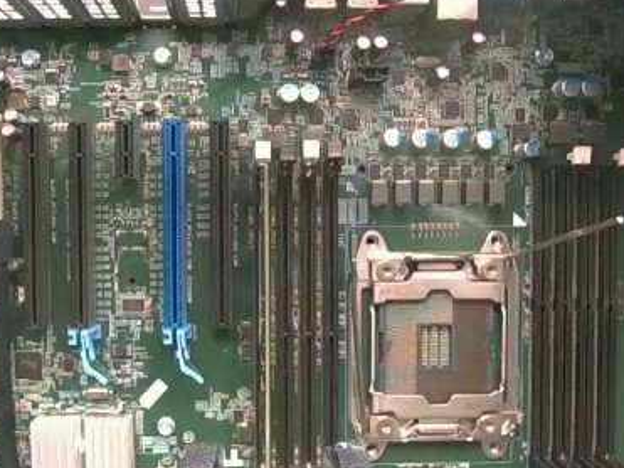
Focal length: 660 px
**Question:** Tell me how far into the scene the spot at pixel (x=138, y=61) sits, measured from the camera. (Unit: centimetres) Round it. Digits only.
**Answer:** 29

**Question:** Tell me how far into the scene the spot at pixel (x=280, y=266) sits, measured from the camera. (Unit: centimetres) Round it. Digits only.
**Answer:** 29

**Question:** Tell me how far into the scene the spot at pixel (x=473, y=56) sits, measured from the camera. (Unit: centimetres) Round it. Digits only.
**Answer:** 30

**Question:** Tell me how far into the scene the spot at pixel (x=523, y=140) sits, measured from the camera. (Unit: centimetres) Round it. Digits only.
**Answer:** 31

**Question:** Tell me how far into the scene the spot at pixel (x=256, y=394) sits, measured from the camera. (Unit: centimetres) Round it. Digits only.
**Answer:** 29

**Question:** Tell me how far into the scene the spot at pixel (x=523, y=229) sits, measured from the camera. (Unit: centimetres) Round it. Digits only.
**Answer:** 31

